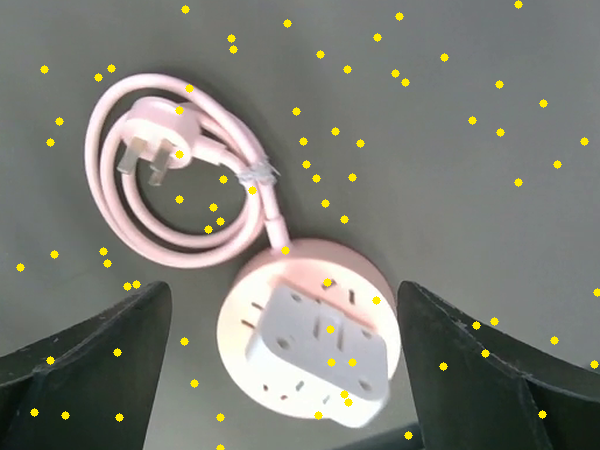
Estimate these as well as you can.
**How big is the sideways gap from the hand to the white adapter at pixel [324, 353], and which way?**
right: 0.7 inches

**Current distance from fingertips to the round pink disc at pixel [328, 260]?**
around 3.5 inches

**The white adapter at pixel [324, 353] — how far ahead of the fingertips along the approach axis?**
around 0.2 inches

